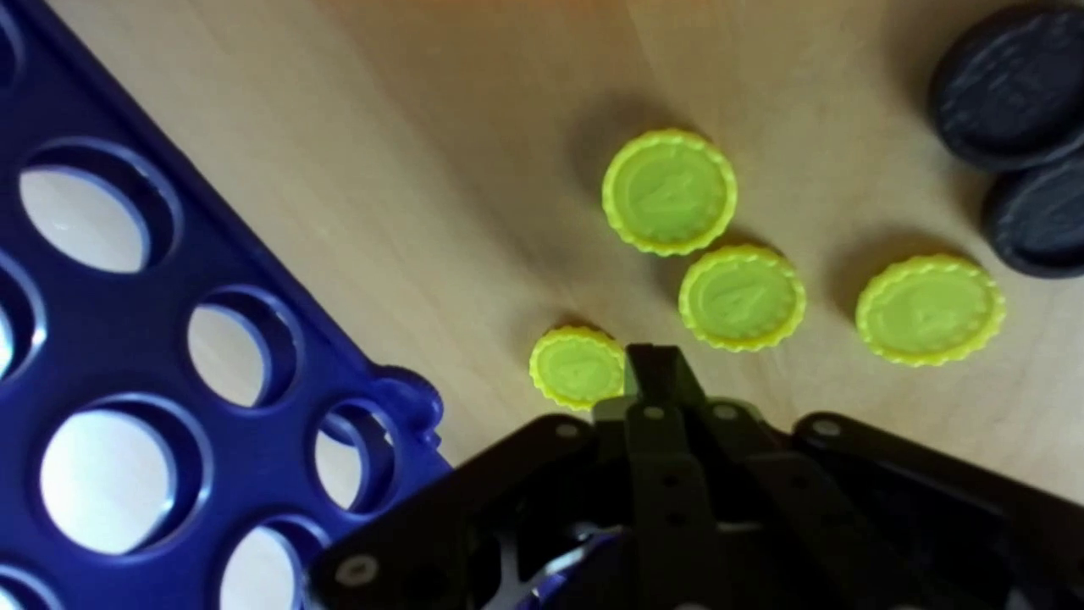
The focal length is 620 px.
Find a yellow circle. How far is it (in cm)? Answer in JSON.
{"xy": [743, 291], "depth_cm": 15.9}
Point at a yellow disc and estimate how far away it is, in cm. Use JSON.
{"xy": [667, 183], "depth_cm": 14.7}
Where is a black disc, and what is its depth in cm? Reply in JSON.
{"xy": [1033, 210], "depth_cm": 13.3}
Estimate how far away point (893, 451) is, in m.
0.11
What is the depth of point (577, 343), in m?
0.18
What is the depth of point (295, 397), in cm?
13.1
